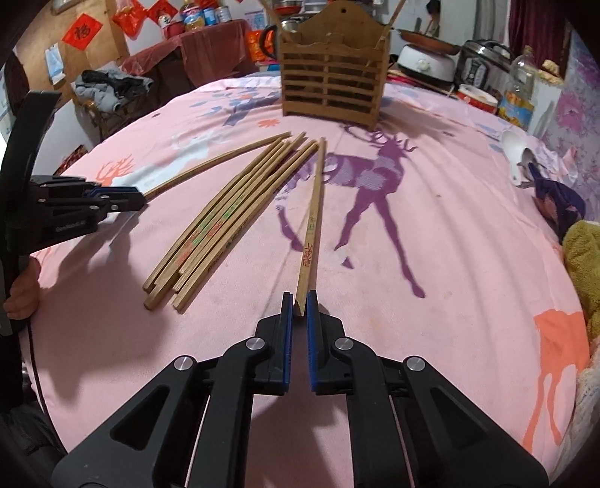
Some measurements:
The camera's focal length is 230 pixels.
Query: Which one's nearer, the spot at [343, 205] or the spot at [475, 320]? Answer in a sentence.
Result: Of the two, the spot at [343, 205] and the spot at [475, 320], the one nearest the camera is the spot at [475, 320].
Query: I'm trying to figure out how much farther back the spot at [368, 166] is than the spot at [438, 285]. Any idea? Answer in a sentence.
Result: The front-to-back separation from the spot at [438, 285] back to the spot at [368, 166] is 8.6 centimeters.
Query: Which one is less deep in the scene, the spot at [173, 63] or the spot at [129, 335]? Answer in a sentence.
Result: Of the two, the spot at [173, 63] and the spot at [129, 335], the one nearest the camera is the spot at [129, 335].
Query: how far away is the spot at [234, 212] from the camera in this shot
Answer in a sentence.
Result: The spot at [234, 212] has a depth from the camera of 17.5 centimeters.
